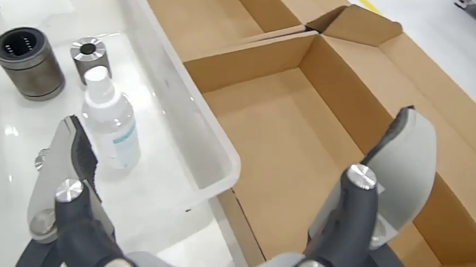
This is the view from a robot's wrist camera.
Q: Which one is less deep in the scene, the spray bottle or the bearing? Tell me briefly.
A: The nearer one is the spray bottle.
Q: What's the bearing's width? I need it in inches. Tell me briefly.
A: It measures about 2.0 inches.
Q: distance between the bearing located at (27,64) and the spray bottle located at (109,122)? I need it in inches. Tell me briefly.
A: I'd say 5.2 inches.
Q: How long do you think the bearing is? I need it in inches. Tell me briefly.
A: Approximately 3.3 inches.
